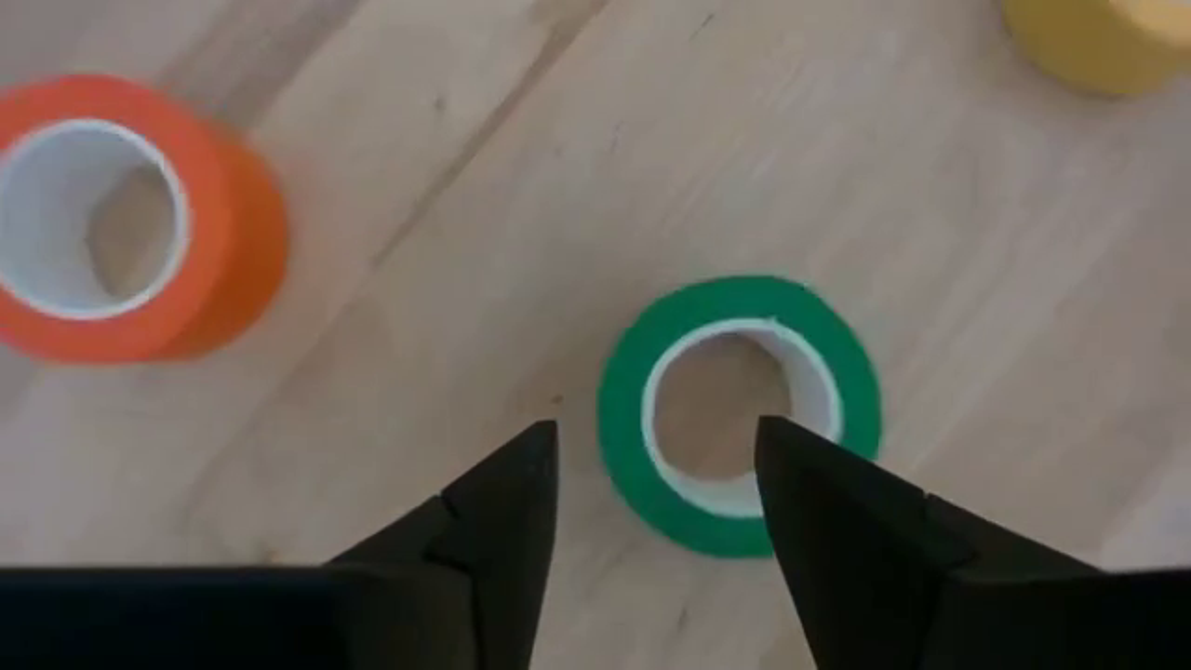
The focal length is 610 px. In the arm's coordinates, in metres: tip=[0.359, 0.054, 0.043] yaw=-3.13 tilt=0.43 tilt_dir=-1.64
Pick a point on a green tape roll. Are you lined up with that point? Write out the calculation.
Green tape roll: pixel (763, 308)
Spot straight below the gripper: (645, 431)
Gap right in the picture ≈ 0.025 m
Gap up in the picture ≈ 0.027 m
Picture right, in the arm's axes = (cos(yaw), sin(yaw)) = (cos(-3.13), sin(-3.13)) = (-1.000, -0.012)
Picture up, in the arm's axes = (-sin(yaw), cos(yaw)) = (0.012, -1.000)
Move = gap right × picture right + gap up × picture up = 0.025 × (-1.000, -0.012) + 0.027 × (0.012, -1.000) = (-0.025, -0.027) m
New position = tip + move = (0.359, 0.054) + (-0.025, -0.027) = (0.334, 0.027) m
Distance to move = √((-0.025)² + (-0.027)²) = 0.037 m
Lined up (within 0.02 m)? 0.037 ≥ 0.02, so no
